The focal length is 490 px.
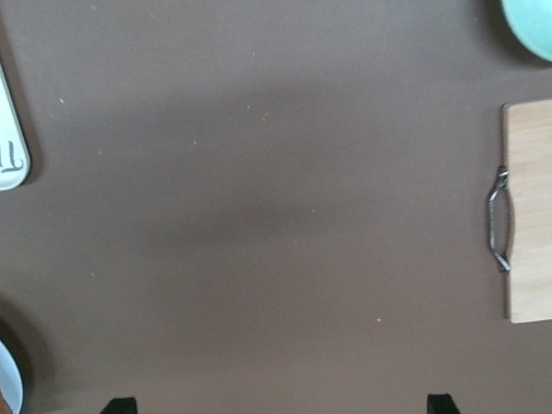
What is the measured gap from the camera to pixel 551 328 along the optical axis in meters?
0.51

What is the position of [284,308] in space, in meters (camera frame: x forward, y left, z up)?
(0.545, -0.010, -0.113)

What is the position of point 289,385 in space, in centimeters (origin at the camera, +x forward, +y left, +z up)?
(58.1, -1.6, -21.4)

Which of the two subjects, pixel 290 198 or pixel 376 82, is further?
pixel 290 198

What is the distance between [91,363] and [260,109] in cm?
37.4

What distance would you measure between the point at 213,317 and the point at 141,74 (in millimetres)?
270

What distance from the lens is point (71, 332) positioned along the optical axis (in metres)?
0.59

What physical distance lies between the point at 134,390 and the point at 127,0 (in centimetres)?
44.1

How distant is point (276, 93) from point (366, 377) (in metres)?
0.34

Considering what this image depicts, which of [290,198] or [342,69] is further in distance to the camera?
[290,198]

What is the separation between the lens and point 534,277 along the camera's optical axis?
0.49 m

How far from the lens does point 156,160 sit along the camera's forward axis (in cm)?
50.6

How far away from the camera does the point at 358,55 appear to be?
44.7 centimetres

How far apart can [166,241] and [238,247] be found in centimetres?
7.8

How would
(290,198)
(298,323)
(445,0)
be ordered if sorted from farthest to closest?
1. (298,323)
2. (290,198)
3. (445,0)

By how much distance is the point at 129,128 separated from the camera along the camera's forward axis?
498 mm

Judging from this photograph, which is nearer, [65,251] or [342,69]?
[342,69]

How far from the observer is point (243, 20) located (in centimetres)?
45.0

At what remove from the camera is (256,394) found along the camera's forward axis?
23.26 inches

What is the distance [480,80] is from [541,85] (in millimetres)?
56

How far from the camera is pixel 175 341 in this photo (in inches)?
22.76

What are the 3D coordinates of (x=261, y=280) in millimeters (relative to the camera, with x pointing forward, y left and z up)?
(537, 15, -81)

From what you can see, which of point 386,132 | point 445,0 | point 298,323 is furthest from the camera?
point 298,323
